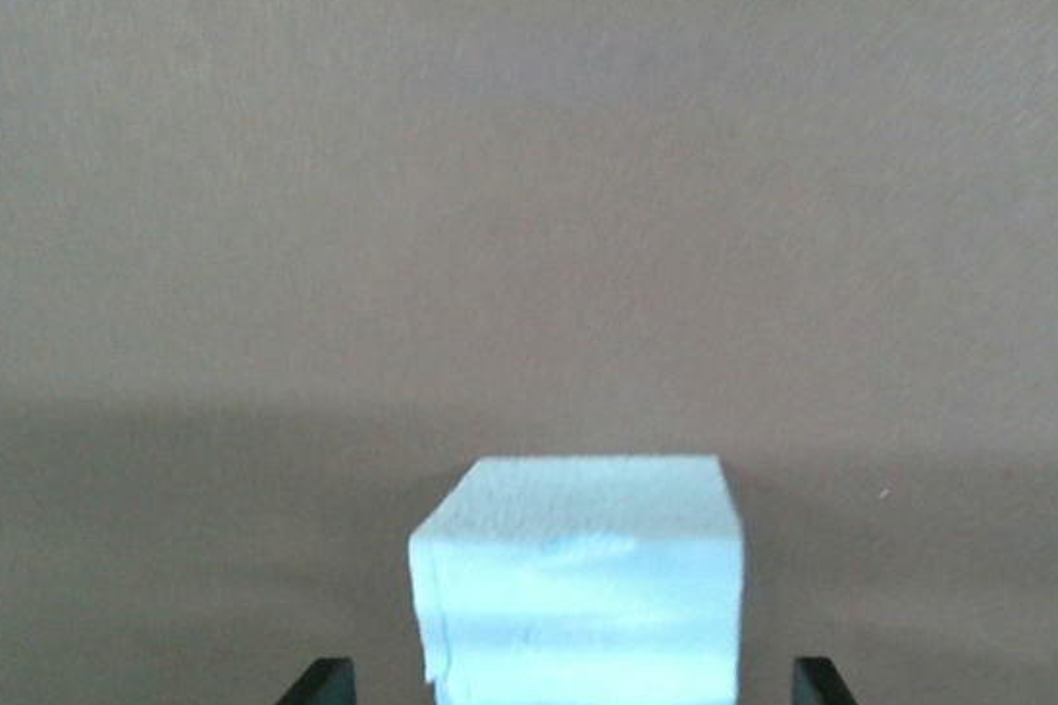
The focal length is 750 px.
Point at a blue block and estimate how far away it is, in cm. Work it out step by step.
Position in the image: (575, 580)
Endpoints: (424, 652), (737, 652)
Size in the image = 737 − 424 = 313 px
Actual size ≈ 5.5 cm
Depth = focal length × actual size / size in the image = 750 × 5.5 / 313 = 13.2 cm
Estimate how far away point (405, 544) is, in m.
0.190
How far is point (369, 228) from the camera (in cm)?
17.5
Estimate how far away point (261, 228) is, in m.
0.176
